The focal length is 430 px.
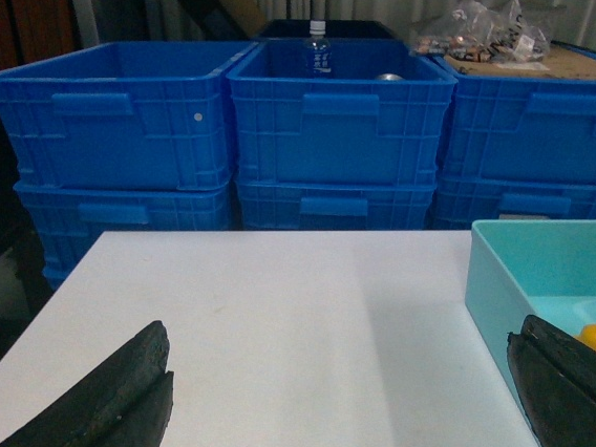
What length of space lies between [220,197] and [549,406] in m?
0.580

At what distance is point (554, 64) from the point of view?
763 millimetres

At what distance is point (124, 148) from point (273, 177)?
8.40 inches

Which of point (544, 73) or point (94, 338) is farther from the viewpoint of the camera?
point (544, 73)

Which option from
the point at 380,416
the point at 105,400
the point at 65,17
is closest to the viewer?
the point at 105,400

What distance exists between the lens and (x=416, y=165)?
2.071ft

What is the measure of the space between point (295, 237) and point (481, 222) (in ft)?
0.862

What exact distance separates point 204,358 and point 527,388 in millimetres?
363

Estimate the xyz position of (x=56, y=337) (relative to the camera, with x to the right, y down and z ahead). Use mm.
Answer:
(-254, 120, 448)

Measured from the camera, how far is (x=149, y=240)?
24.06 inches

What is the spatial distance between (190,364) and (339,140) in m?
0.367

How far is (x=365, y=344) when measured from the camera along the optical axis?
0.430 metres

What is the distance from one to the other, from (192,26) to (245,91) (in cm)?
97.4

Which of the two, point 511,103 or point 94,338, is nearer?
point 94,338

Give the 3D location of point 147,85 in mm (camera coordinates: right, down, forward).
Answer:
(-191, -176, 544)

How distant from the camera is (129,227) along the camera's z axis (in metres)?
0.650

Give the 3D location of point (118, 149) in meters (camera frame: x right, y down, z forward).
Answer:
(-0.249, -0.103, 0.594)

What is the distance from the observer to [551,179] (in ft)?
2.168

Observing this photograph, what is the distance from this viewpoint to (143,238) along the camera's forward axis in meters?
0.614

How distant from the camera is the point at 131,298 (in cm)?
50.3

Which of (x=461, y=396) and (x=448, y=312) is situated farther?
(x=448, y=312)

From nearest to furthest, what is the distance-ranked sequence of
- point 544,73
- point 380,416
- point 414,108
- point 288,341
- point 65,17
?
point 380,416 → point 288,341 → point 414,108 → point 544,73 → point 65,17

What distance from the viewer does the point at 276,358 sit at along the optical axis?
0.417 metres
